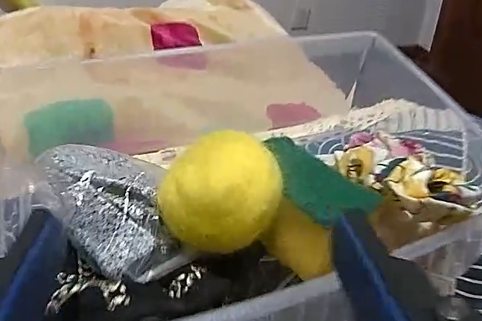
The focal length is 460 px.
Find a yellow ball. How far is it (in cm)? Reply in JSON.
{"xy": [220, 194], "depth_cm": 15.6}
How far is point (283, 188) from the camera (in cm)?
17.6
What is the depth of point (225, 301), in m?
0.16
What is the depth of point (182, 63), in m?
0.26
